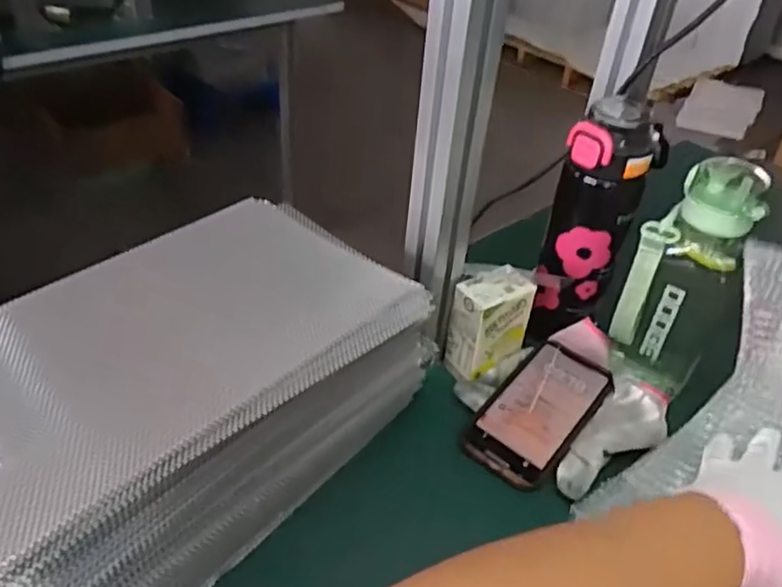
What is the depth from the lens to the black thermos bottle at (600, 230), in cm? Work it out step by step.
Edge pixels: (641, 103), (524, 344)
True size across the line of sight ≈ 25.6 cm
Size in the image = √((641 - 524)² + (344 - 103)²) = 268 px
Focal length ≈ 650 px
Depth = focal length · true size / size in the image = 650 · 25.6 / 268 = 62.1 cm
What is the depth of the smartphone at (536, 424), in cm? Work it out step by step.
Edge pixels: (578, 355), (493, 472)
True size across the line of sight ≈ 13.7 cm
Size in the image = √((578 - 493)² + (472 - 355)²) = 145 px
Depth = focal length · true size / size in the image = 650 · 13.7 / 145 = 61.4 cm
